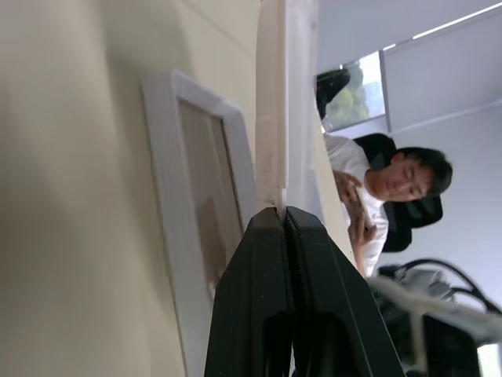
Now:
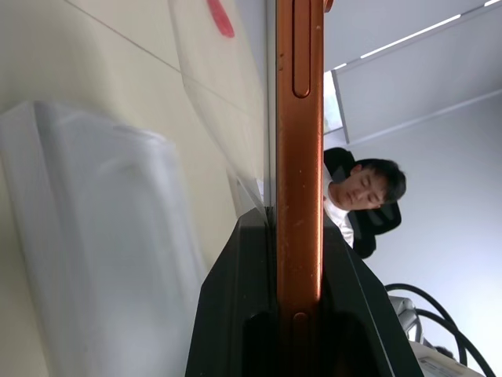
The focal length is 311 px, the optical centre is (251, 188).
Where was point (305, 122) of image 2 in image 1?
moved
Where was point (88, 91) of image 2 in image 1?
[105, 32]
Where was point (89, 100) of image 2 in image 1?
[106, 42]
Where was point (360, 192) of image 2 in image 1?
[401, 183]
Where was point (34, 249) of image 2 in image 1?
[24, 196]
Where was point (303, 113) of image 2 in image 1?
moved
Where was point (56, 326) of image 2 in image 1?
[44, 287]
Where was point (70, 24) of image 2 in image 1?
out of view
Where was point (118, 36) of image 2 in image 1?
out of view
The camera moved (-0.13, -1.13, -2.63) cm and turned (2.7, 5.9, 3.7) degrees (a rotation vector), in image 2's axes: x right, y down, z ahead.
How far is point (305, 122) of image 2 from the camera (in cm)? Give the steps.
Match in image 1: it moved, so can't triangulate
Depth ~ 6.1 cm
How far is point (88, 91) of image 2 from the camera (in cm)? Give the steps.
Match in image 1: (105, 32)
Lens distortion: small
Without the rotation = (105, 32) rotated by (-2.7, -5.9, -3.7) degrees = (58, 53)
Parallax in y = 53 - 91 = -38 px
Pixels from centre = 53 - 188 = -135 px
Depth = (focal length * move down - pixels from centre * move ahead) / parallax = (311 * (-1.13) - (-135) * (-2.63)) / (-38) = (-351.43 - 355.05) / (-38) = -706.48 / (-38) = 18.6 cm
